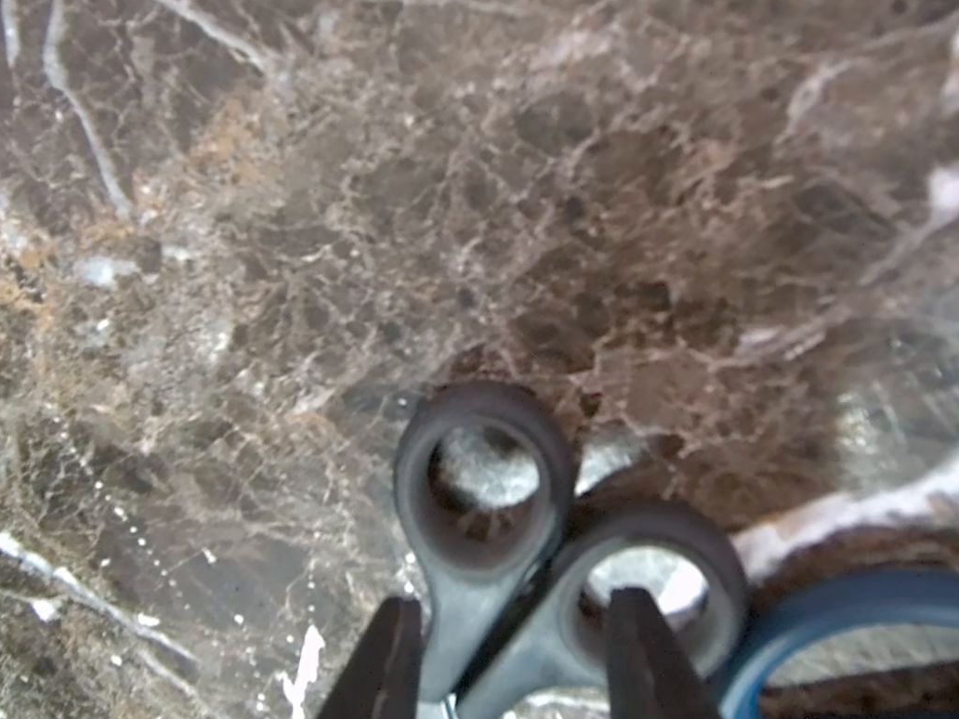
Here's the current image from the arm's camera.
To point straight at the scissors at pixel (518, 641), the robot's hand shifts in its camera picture down.
